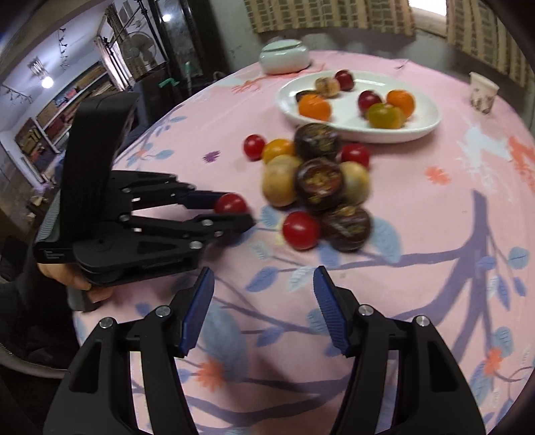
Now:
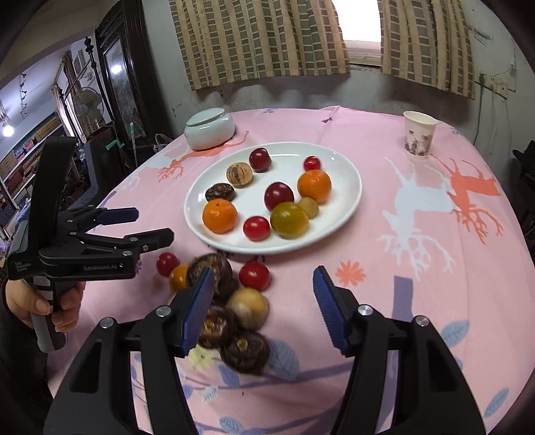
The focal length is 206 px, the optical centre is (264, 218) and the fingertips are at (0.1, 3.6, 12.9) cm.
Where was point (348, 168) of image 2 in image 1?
[426, 100]
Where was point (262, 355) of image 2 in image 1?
[368, 228]
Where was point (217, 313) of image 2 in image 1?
[330, 168]
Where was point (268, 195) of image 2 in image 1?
[361, 100]
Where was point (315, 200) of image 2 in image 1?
[403, 112]
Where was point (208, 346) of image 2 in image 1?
[315, 203]
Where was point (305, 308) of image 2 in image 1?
[404, 194]
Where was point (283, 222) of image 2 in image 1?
[381, 117]
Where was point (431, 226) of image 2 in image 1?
[495, 165]
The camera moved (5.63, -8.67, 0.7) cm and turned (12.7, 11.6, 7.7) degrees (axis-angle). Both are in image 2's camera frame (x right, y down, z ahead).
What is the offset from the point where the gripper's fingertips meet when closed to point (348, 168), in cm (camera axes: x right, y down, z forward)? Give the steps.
Same point in image 1: (426, 100)
Lens distortion: too large to triangulate
Estimated depth ≈ 28.5 cm
Right of the camera ≈ 12.6 cm
Down from the camera ≈ -7.5 cm
From the fingertips = (right, down, depth) − fingertips = (12.6, -7.5, 28.5) − (0.1, 3.6, 12.9) = (12.5, -11.1, 15.6) cm
Between the fingers? no
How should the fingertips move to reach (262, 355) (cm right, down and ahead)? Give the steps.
Same point in image 1: (368, 228)
Lens distortion: too large to triangulate
Estimated depth ≈ 14.5 cm
Right of the camera ≈ -0.2 cm
Down from the camera ≈ 11.5 cm
From the fingertips = (right, down, depth) − fingertips = (-0.2, 11.5, 14.5) − (0.1, 3.6, 12.9) = (-0.3, 7.9, 1.6) cm
Between the fingers? no
